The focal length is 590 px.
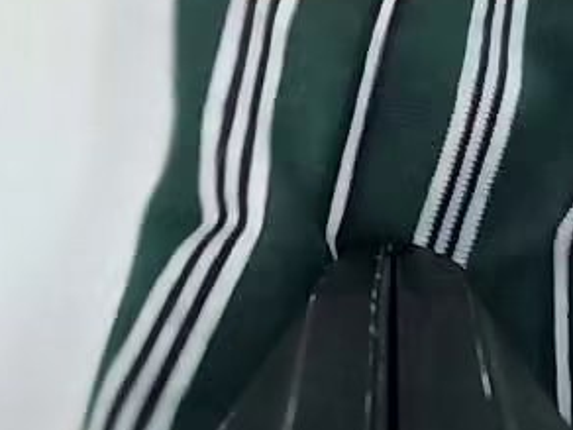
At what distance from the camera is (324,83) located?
101 mm

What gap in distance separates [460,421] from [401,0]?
0.075 metres

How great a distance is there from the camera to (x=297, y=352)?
6.6 centimetres

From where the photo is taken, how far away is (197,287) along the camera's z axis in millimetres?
90

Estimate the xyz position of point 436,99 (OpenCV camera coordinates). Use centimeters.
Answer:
(2.5, -2.0, 9.9)

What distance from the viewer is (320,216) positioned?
94 millimetres

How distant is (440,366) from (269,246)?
38 mm

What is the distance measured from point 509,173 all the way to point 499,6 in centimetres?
3.1

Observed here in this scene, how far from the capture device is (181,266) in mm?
92

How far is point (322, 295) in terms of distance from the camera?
0.237 feet

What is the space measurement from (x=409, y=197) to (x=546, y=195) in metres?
0.023

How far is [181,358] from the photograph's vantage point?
86 millimetres

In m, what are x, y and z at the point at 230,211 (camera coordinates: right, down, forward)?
(-0.008, -0.001, 0.095)

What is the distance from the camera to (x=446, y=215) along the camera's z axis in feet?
0.310

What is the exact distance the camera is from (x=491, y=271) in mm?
91

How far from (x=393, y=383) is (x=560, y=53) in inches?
2.77

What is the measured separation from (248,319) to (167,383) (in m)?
0.014

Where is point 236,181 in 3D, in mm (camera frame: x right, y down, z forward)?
(-8, -5, 96)
